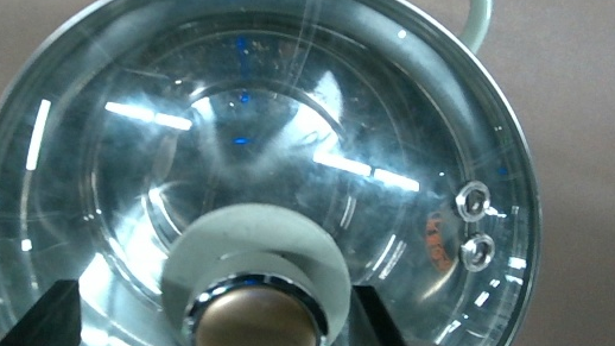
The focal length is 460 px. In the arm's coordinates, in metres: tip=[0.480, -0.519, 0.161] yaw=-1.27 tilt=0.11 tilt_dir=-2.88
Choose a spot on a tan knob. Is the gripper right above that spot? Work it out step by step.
Tan knob: at (258, 341)
Spot straight below the gripper: (215, 308)
Error right in the picture ≈ 0.015 m
Error up in the picture ≈ 0.008 m (measured parallel to the ground, though from here the point appears below the landing spot)
Picture right, in the arm's axes = (cos(yaw), sin(yaw)) = (cos(-1.27), sin(-1.27)) = (0.296, -0.955)
Picture up, in the arm's axes = (-sin(yaw), cos(yaw)) = (0.955, 0.296)
Move = error right * picture right + error up * picture up = 0.015 * (0.296, -0.955) + 0.008 * (0.955, 0.296) = (0.012, -0.012) m
Target = tip + move = (0.480, -0.519) + (0.012, -0.012) = (0.492, -0.531) m
Length of the move = sqrt(0.012^2 + (-0.012)^2) = 0.017 m
Lined up (within 0.02 m)? 0.017 < 0.02, so yes
